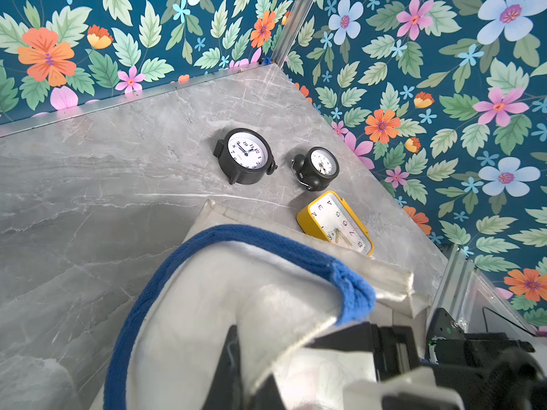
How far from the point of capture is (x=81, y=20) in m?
0.310

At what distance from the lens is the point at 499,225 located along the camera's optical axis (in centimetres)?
59.3

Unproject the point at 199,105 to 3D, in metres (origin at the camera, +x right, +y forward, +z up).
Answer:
(-0.169, 0.498, 0.208)

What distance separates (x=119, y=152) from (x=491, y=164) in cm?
75.6

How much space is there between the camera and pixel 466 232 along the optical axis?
2.107 ft

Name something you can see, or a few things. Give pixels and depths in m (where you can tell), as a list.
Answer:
- yellow clock (332,220): 0.472 m
- black clocks (244,155): 0.447 m
- canvas bag (251,291)

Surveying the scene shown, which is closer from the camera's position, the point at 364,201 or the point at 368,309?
the point at 368,309

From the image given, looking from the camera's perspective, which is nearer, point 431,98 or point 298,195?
point 298,195

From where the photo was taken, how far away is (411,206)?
2.276 feet

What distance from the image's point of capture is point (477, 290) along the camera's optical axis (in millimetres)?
631

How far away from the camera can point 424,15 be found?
50.6 cm

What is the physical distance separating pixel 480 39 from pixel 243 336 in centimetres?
65.1

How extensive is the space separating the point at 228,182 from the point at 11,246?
32.6cm

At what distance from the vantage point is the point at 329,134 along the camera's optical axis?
65.8 cm

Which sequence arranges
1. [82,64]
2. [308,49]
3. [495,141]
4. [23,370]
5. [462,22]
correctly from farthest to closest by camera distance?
[308,49], [495,141], [462,22], [82,64], [23,370]

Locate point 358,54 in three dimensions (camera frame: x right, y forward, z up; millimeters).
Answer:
(208, 601, 353)

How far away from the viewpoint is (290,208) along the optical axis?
1.611 ft

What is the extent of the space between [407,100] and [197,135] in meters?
0.501
